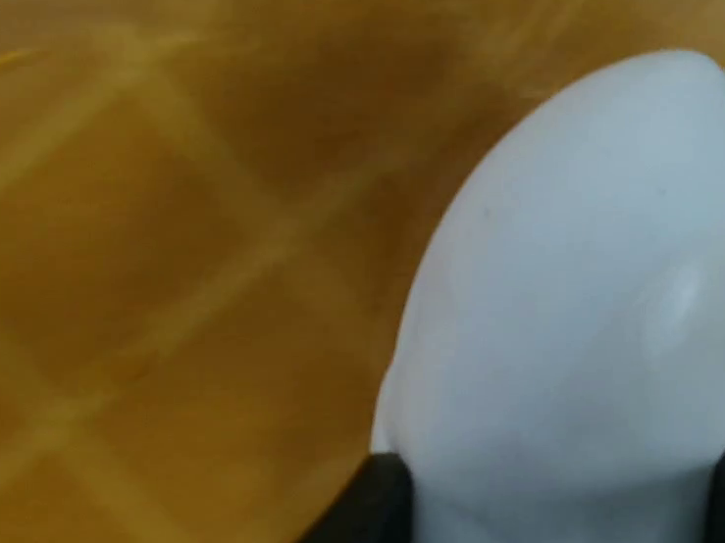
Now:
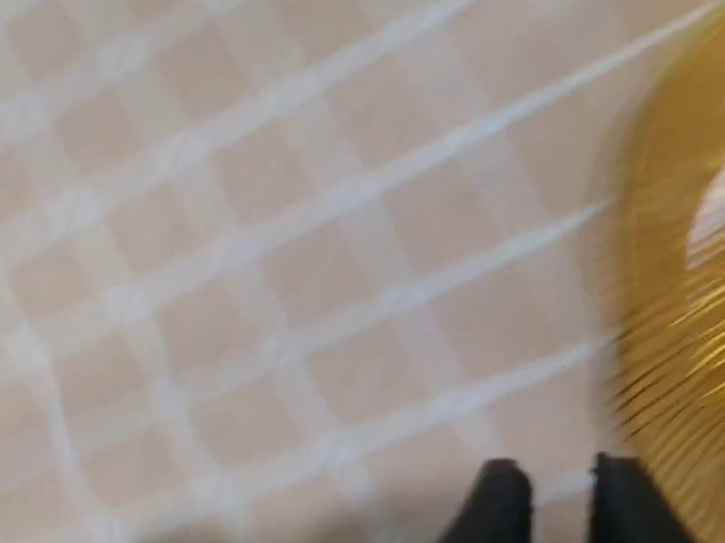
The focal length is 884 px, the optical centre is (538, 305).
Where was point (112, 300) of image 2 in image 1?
out of view
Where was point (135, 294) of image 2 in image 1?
out of view
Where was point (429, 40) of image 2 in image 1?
out of view
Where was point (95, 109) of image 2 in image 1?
out of view
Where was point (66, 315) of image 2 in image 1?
out of view
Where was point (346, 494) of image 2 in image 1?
out of view
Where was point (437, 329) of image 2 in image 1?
out of view
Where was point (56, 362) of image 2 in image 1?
out of view
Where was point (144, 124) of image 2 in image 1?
out of view
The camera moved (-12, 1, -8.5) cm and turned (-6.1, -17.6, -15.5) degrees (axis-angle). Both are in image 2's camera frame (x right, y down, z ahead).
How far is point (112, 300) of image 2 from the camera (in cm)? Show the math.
In image 1: out of view, so can't triangulate
Depth ≈ 33.0 cm
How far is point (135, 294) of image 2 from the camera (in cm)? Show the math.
In image 1: out of view, so can't triangulate
Depth ≈ 32.8 cm
